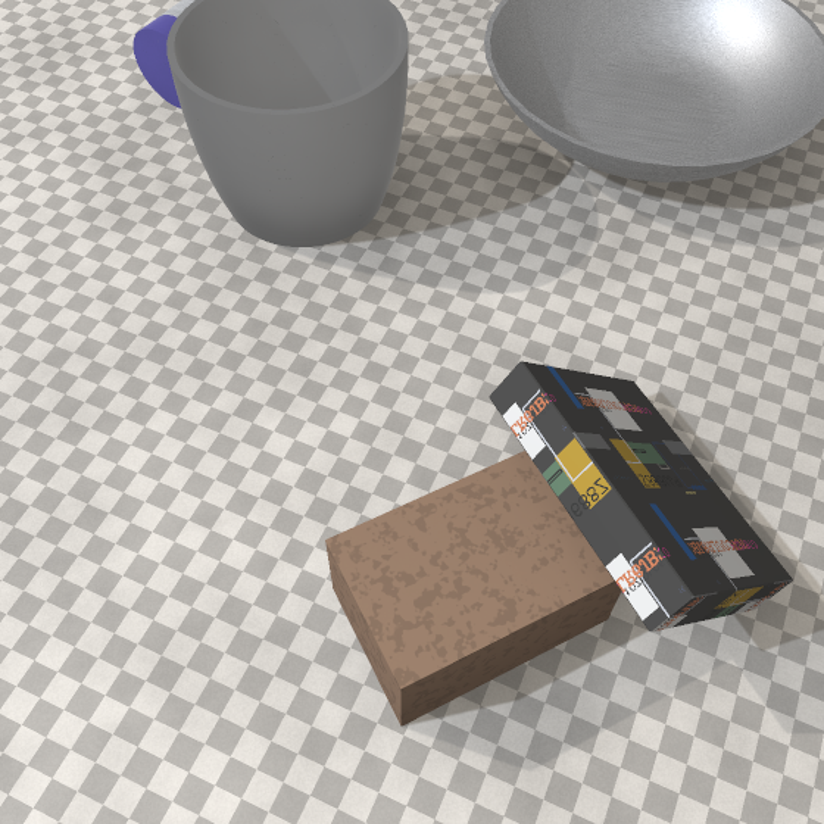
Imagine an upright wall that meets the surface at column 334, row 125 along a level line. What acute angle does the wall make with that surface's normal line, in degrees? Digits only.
89
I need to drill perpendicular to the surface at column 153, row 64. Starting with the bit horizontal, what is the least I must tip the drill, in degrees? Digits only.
0
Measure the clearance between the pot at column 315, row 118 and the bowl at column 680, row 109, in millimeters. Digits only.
49
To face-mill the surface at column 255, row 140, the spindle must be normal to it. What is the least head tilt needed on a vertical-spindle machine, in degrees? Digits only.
88
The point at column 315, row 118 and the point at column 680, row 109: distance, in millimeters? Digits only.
230
